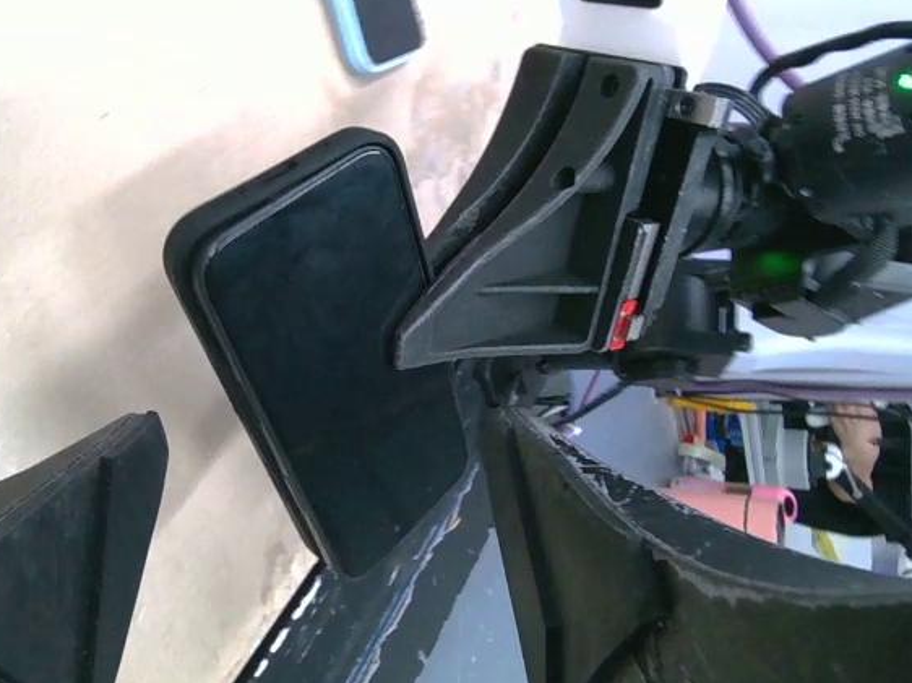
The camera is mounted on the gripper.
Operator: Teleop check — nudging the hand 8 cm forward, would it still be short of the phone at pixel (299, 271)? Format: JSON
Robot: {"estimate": false}
